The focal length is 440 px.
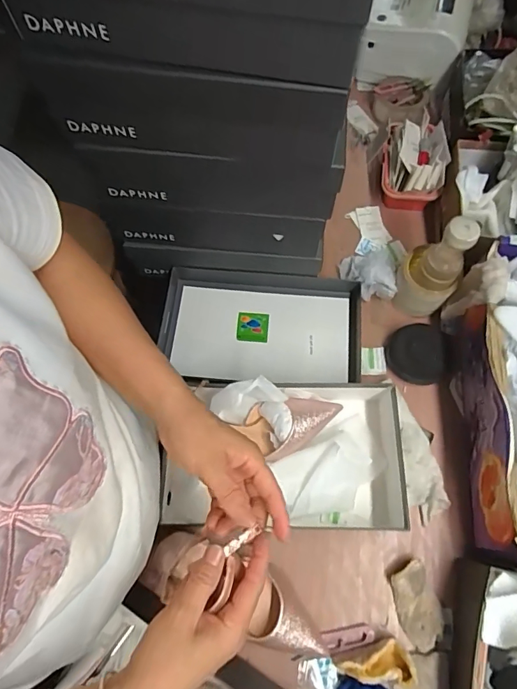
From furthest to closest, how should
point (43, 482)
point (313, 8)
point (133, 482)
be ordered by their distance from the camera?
point (133, 482) → point (313, 8) → point (43, 482)

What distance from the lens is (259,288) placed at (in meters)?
0.73

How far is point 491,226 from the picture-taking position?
2.100 ft

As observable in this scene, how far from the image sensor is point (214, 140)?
1.477 ft

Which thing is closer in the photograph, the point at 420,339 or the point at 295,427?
the point at 295,427

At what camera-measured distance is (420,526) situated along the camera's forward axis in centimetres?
59.7

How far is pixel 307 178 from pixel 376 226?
32.4 cm

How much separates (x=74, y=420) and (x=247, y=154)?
0.32 m

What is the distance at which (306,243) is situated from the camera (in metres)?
0.60

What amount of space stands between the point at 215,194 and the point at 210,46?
0.615 feet

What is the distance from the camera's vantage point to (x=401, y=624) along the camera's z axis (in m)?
0.55

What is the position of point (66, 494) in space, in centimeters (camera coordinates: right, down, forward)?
(-13.2, 10.4, 30.9)

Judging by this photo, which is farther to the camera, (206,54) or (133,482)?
(133,482)

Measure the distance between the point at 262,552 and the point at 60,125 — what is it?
18.26 inches

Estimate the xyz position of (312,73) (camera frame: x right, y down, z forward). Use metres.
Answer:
(0.045, -0.227, 0.359)

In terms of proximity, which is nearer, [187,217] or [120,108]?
[120,108]

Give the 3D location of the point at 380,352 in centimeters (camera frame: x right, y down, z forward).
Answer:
(18.8, 1.2, 67.9)

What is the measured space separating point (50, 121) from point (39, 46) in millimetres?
81

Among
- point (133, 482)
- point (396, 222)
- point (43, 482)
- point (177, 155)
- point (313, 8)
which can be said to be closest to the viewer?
point (43, 482)

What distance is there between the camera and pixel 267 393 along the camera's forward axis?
0.57 metres

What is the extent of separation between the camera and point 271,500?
388 mm

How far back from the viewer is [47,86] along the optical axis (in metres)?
0.42

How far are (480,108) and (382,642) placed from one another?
2.724ft
